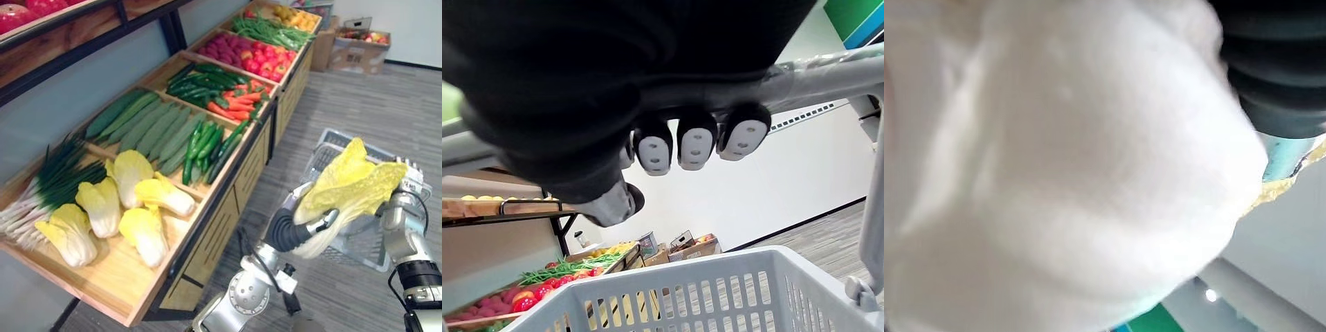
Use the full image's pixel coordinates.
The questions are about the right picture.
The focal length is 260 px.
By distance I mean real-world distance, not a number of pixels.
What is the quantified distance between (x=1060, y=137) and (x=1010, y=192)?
1.9 centimetres

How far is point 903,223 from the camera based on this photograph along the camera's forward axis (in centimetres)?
6.7

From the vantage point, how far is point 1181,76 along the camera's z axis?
6.6cm

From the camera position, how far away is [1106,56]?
6.0cm

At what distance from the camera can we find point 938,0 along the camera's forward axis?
0.199 ft

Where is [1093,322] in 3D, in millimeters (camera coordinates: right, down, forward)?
(-3, 42, 72)

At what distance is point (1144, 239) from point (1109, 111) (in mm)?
36

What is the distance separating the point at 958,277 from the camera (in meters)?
0.071

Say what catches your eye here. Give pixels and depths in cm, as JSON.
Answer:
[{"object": "white stem", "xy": [1038, 158], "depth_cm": 6.7}]

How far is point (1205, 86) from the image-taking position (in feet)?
0.227

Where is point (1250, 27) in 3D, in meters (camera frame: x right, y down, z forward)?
(0.034, -0.033, 0.062)

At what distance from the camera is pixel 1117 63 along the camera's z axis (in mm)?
61

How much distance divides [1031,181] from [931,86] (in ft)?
0.106

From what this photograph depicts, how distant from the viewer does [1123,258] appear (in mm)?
71

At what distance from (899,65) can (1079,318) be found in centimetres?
7.9
